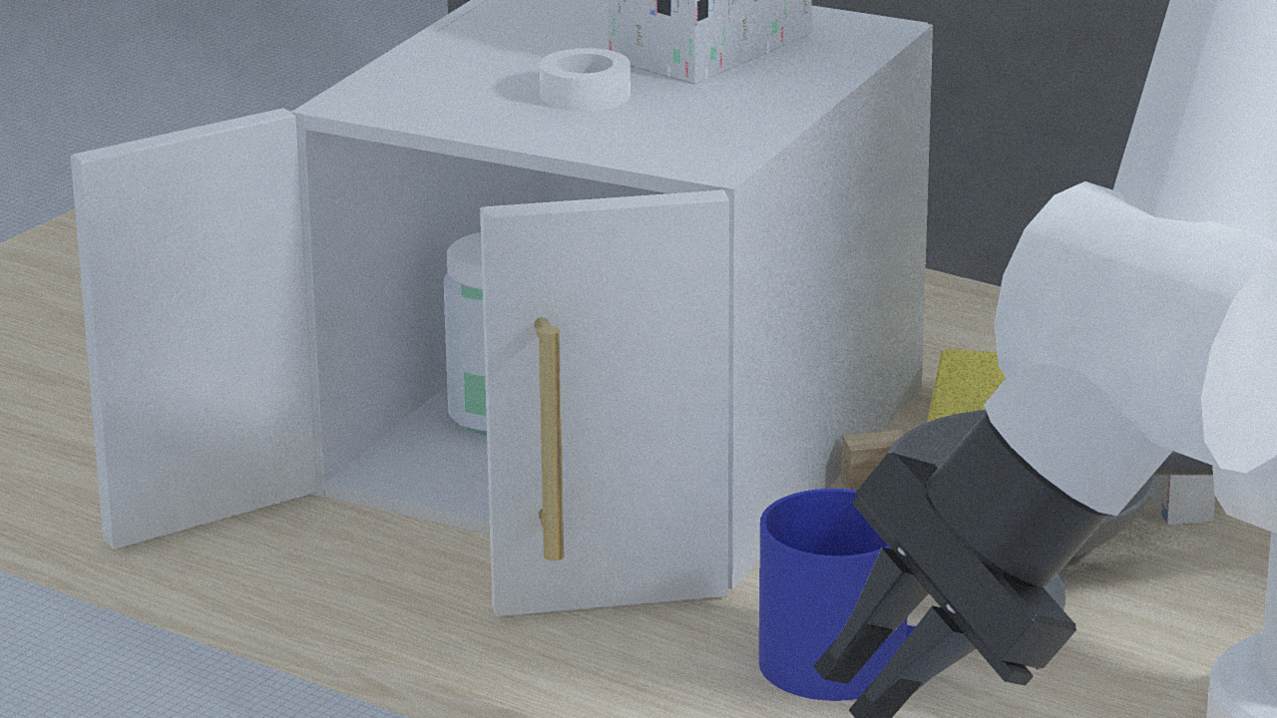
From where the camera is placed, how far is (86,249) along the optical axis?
1.834 meters

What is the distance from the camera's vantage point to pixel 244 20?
5129 mm

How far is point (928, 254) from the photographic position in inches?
99.99

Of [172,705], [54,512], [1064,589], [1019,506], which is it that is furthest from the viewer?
[172,705]

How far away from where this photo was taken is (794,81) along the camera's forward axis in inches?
75.36

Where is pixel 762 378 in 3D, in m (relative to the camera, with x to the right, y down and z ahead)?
(0.068, 0.011, 1.852)

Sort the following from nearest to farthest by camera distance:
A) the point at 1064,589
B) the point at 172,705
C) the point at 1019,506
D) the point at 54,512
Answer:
the point at 1019,506 → the point at 1064,589 → the point at 54,512 → the point at 172,705

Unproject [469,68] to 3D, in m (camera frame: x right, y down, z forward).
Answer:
(-0.097, -0.168, 1.938)

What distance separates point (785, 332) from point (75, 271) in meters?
0.617

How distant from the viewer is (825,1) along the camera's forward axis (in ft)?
8.234

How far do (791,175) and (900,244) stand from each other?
0.645ft

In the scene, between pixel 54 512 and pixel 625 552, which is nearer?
pixel 625 552

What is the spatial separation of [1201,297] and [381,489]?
2.580ft

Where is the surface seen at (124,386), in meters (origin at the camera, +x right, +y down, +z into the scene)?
(-0.287, 0.015, 1.875)

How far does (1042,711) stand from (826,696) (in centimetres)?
11.2

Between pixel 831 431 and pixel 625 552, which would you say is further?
pixel 831 431

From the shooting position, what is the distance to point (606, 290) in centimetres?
176.5

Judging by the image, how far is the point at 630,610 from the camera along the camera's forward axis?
72.71 inches

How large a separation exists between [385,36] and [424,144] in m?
3.246

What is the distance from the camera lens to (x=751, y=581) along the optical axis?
73.84 inches

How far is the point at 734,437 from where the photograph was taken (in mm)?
1830

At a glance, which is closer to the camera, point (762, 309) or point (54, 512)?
point (762, 309)

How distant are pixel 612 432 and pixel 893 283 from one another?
28.6 centimetres
